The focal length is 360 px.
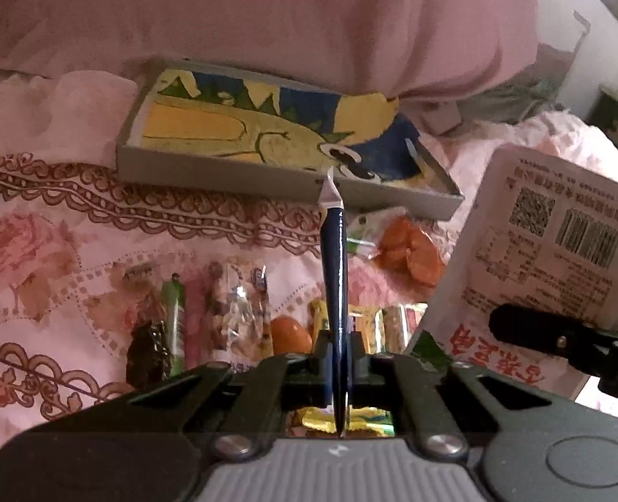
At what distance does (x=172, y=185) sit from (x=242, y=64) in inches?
11.66

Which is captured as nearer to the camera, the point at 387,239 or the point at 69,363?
the point at 69,363

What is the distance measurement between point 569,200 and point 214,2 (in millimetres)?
552

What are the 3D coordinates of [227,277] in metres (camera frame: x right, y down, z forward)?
(-0.052, 0.017, 0.226)

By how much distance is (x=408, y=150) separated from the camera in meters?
0.46

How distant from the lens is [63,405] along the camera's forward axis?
0.516 ft

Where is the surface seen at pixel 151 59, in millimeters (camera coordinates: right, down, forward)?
(-227, -266, 420)

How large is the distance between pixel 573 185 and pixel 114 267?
295 millimetres

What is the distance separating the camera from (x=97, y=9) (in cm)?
40.0

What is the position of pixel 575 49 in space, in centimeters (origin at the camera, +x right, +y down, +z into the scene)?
(71.5, -56.3, 66.7)

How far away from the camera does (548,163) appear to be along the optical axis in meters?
0.15

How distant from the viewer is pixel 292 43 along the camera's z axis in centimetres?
49.3

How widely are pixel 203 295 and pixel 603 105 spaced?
1246mm

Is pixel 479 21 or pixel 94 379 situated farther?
pixel 479 21

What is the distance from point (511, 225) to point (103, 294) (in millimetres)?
258

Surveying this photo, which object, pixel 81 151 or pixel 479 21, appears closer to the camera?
pixel 81 151

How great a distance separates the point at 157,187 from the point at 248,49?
12.34 inches

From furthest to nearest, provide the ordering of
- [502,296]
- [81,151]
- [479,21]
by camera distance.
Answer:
[479,21] > [81,151] > [502,296]

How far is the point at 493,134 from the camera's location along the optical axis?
1.890ft

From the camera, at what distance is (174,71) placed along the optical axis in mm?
428

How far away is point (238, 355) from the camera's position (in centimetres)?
19.6

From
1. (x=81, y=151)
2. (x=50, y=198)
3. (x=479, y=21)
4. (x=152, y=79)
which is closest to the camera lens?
(x=50, y=198)

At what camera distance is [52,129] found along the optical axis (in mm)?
274
